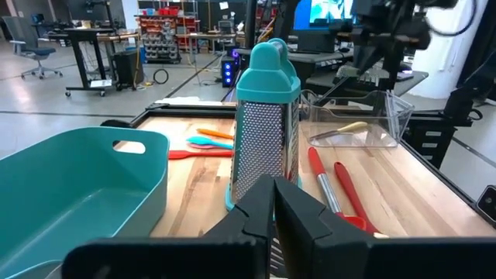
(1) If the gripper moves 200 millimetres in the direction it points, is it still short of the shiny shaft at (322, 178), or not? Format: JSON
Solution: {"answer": true}
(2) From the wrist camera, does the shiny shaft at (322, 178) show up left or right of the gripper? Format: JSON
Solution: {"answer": "right"}
